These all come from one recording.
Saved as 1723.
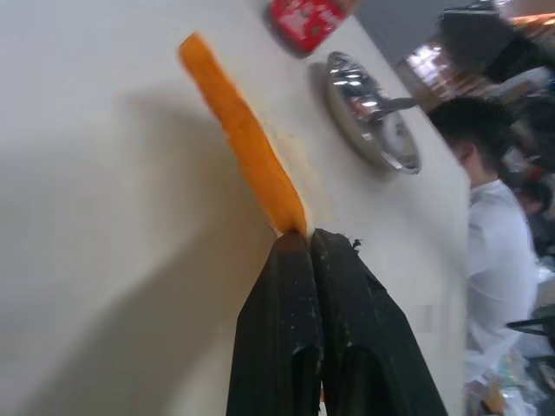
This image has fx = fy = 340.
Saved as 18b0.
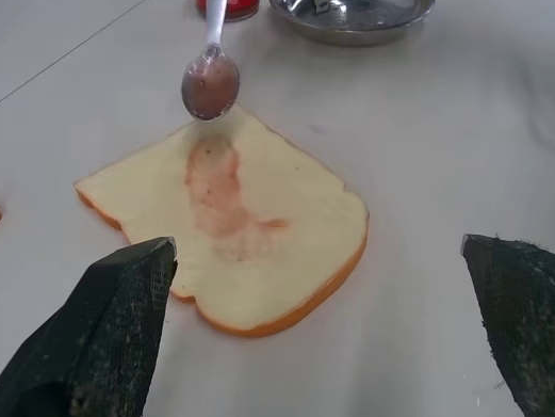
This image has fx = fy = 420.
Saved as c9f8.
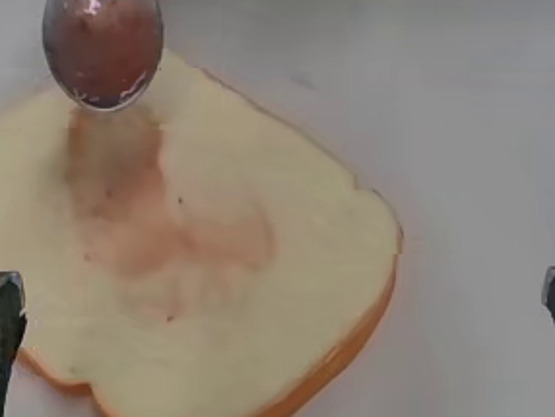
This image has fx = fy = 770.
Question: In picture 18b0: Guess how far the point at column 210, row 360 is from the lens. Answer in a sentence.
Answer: The range from the camera to the point at column 210, row 360 is 173mm.

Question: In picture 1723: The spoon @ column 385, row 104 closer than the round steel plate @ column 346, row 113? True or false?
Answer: False

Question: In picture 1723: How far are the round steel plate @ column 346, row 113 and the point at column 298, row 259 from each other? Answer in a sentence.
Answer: The 3D distance between the round steel plate @ column 346, row 113 and the point at column 298, row 259 comes to 239mm.

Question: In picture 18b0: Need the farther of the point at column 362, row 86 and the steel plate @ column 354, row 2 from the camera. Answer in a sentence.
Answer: As for the point at column 362, row 86 and the steel plate @ column 354, row 2, the farther away is the steel plate @ column 354, row 2.

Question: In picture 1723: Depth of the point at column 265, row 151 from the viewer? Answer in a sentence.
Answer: Along the camera's viewing axis, the point at column 265, row 151 is 112mm out.

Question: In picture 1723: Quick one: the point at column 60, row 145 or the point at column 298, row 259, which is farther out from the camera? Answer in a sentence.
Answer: Looking at the point at column 298, row 259 and the point at column 60, row 145, the one further back is the point at column 60, row 145.

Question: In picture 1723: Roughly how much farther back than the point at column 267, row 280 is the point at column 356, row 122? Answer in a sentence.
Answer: The range offset of the point at column 356, row 122 beyond the point at column 267, row 280 is 217mm.

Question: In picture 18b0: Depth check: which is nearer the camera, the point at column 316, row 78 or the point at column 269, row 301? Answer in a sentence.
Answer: The point at column 316, row 78 and the point at column 269, row 301 differ in depth, and the closer of them is the point at column 269, row 301.

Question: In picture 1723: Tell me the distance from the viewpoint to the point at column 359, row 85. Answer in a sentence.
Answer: The point at column 359, row 85 lies at roughly 357mm from the camera.

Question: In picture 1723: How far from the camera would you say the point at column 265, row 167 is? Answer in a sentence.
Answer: Relative to the camera, the point at column 265, row 167 sits at a depth of 110mm.

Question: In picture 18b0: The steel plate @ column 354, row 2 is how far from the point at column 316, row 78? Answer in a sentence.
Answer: From the point at column 316, row 78 to the steel plate @ column 354, row 2 it is 123mm.

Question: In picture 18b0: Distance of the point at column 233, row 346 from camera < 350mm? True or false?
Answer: True

